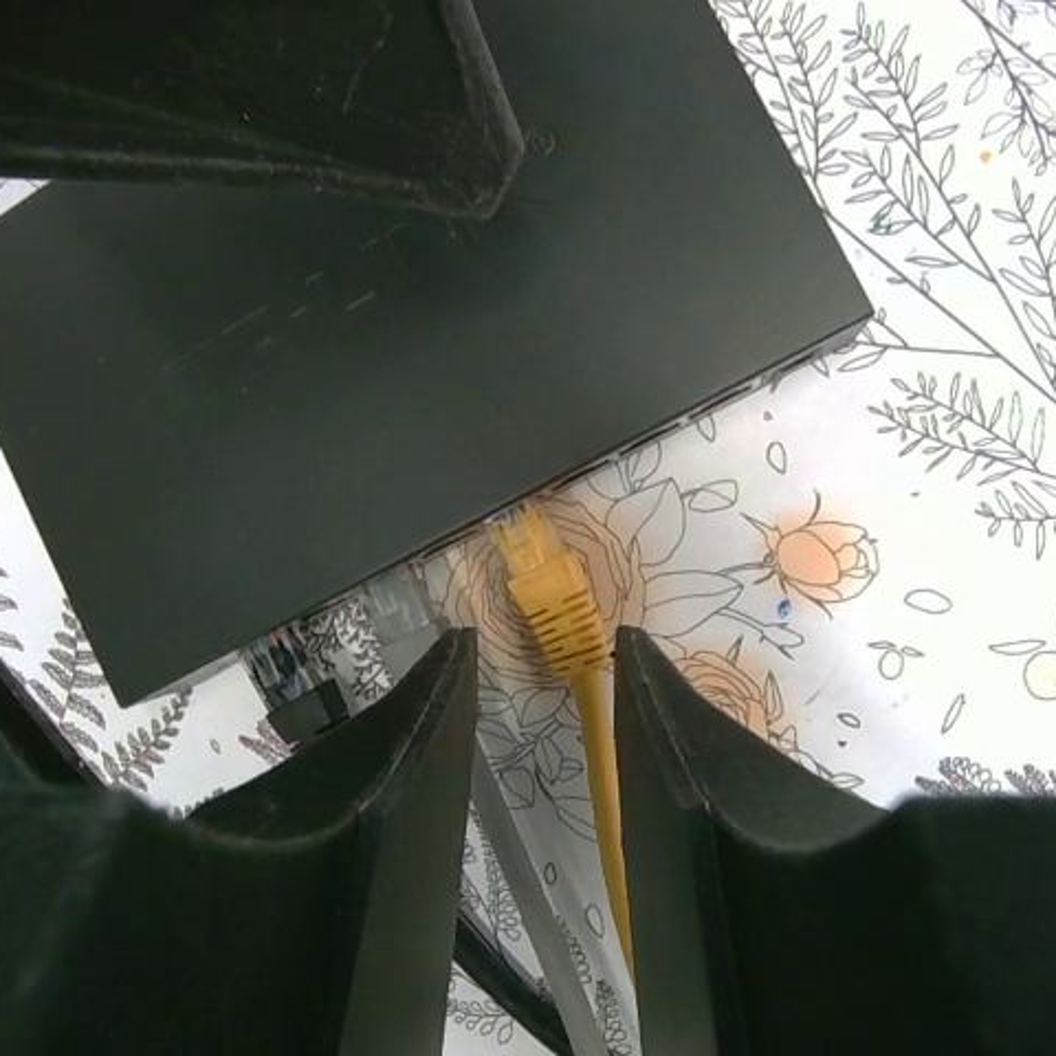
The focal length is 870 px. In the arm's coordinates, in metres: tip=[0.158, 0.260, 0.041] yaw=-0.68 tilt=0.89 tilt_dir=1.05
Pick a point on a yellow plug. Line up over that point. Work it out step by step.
Yellow plug: at (548, 584)
Where the gripper would land: (560, 639)
Error right in the image ≈ -0.002 m
Error up in the image ≈ 0.010 m
Image right, in the arm's axes = (cos(yaw), sin(yaw)) = (cos(-0.68), sin(-0.68)) = (0.778, -0.629)
Image up, in the arm's axes = (-sin(yaw), cos(yaw)) = (0.629, 0.778)
Move = error right × image right + error up × image up = -0.002 × (0.778, -0.629) + 0.010 × (0.629, 0.778) = (0.005, 0.009) m
Target = tip + move = (0.158, 0.260) + (0.005, 0.009) = (0.163, 0.269) m
Length of the move = √(0.005² + 0.009²) = 0.010 m
Lined up already (within 0.02 m)? 0.010 < 0.02, so yes
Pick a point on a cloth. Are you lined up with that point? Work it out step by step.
Cloth: at (951, 562)
Where the gripper would land: (560, 639)
Error right in the image ≈ 0.073 m
Error up in the image ≈ 0.014 m
Image right, in the arm's axes = (cos(yaw), sin(yaw)) = (cos(-0.68), sin(-0.68)) = (0.778, -0.629)
Image up, in the arm's axes = (-sin(yaw), cos(yaw)) = (0.629, 0.778)
Move = error right × image right + error up × image up = 0.073 × (0.778, -0.629) + 0.014 × (0.629, 0.778) = (0.066, -0.035) m
Target = tip + move = (0.158, 0.260) + (0.066, -0.035) = (0.224, 0.225) m
Length of the move = √(0.066² + (-0.035)²) = 0.075 m
Lined up (within 0.02 m)? 0.075 ≥ 0.02, so no
